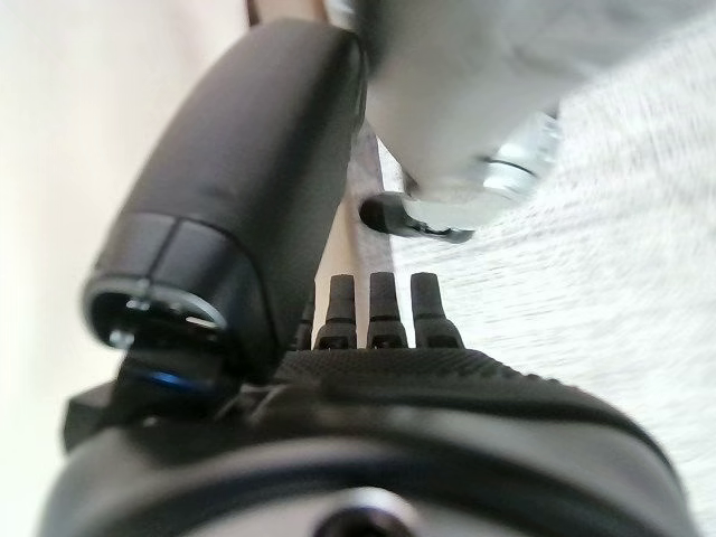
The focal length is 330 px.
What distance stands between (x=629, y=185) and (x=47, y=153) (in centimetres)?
77.5

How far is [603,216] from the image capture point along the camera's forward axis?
562 millimetres

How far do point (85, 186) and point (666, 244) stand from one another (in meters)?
0.793

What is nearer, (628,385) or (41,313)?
(41,313)

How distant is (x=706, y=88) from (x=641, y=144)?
13.4 centimetres

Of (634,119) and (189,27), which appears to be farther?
(634,119)

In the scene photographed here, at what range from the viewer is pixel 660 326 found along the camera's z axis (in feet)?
1.803

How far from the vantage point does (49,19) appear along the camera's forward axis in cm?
29.1

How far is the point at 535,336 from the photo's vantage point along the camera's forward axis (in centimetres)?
59.0

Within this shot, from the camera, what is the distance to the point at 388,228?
0.636m

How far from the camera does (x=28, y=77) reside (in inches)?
11.13

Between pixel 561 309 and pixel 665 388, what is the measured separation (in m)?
0.206

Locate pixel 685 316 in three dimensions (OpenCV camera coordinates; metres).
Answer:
(0.575, 0.081, 0.542)

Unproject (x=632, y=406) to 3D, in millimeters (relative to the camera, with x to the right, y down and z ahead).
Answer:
(505, 235, 562)

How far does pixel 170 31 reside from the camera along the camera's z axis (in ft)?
1.104

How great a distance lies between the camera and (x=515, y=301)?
1.951 ft

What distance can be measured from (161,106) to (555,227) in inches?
23.83

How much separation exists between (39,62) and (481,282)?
643 millimetres

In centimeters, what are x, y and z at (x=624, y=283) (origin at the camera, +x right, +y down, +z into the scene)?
(48.4, 2.9, 55.8)

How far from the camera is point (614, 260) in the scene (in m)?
0.560
